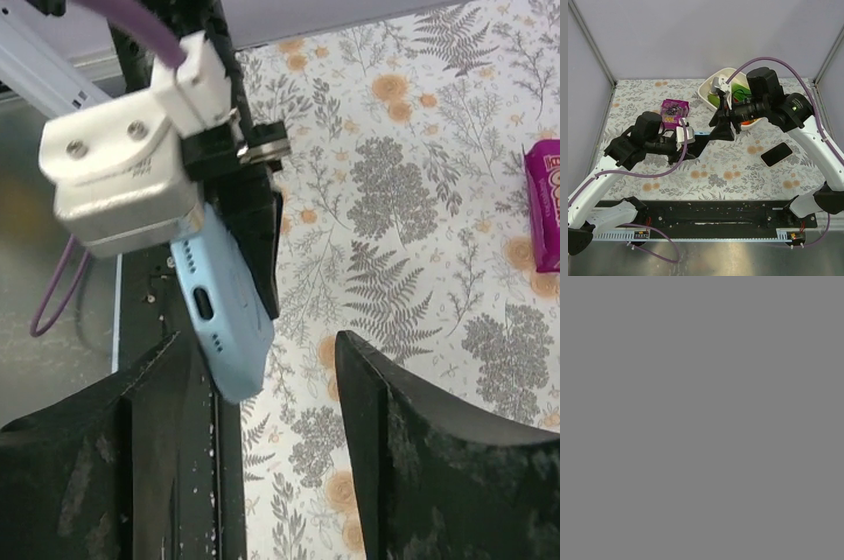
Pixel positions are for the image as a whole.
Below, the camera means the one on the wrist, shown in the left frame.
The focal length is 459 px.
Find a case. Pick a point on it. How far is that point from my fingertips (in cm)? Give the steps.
Where the fingertips would meet: at (259, 344), depth ~ 14.9 cm
Case: at (225, 315), depth ~ 15.3 cm
Forward = object depth - fingertip depth = 15.3 - 14.9 = 0.4 cm
Right of the fingertips ~ -1.1 cm
Down from the fingertips ~ -0.9 cm
Straight-line distance = sqrt(forward**2 + right**2 + down**2) = sqrt(0.4**2 + (-1.1)**2 + (-0.9)**2) = 1.5 cm
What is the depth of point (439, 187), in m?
0.553
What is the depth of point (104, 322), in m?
0.590
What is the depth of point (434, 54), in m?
0.614
